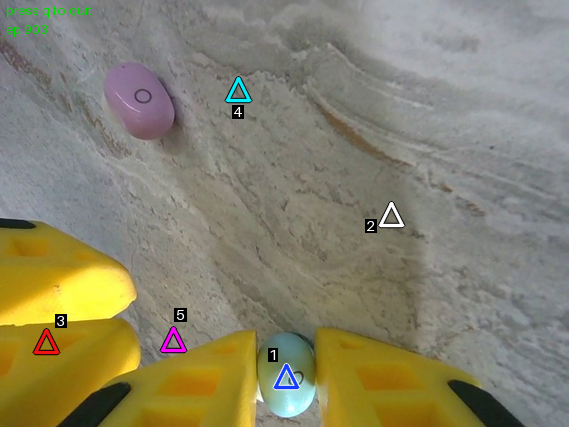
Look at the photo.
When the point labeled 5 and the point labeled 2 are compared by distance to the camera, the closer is the point labeled 2.
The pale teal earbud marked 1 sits 3.3 in from the camera.
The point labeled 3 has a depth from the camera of 2.9 in.
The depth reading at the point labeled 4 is 3.3 in.
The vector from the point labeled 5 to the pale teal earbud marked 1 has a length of 2.9 in.
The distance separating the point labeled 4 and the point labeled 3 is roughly 2.8 in.
